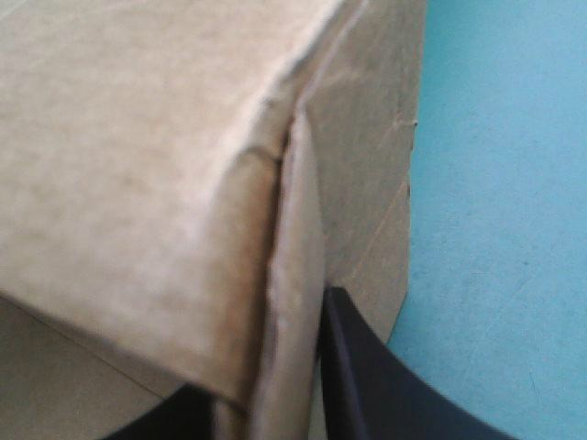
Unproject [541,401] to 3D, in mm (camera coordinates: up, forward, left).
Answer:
(-86, 194, -106)

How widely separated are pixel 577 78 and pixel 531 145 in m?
0.053

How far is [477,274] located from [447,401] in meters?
0.170

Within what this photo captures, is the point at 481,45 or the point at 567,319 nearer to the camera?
the point at 567,319

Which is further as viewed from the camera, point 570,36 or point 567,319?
point 570,36

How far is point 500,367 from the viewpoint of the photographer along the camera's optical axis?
0.204 m

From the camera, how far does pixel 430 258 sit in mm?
234

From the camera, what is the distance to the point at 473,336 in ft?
0.696

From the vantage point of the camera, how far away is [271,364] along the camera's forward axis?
7.9 cm

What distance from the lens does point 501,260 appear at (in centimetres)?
22.6

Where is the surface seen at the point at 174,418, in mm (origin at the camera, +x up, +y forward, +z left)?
(-31, 64, 17)

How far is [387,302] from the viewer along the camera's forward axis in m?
0.193

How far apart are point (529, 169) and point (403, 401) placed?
8.38 inches

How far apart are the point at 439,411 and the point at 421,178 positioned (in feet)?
0.663

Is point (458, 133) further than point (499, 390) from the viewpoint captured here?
Yes

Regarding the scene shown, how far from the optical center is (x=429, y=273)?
23.1 cm

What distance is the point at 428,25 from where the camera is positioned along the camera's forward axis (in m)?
0.311

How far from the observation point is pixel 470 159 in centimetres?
25.6

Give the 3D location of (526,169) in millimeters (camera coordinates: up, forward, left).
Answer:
(16, 245, -126)

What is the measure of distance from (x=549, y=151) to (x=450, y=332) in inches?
4.47

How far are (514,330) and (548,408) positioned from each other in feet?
0.110
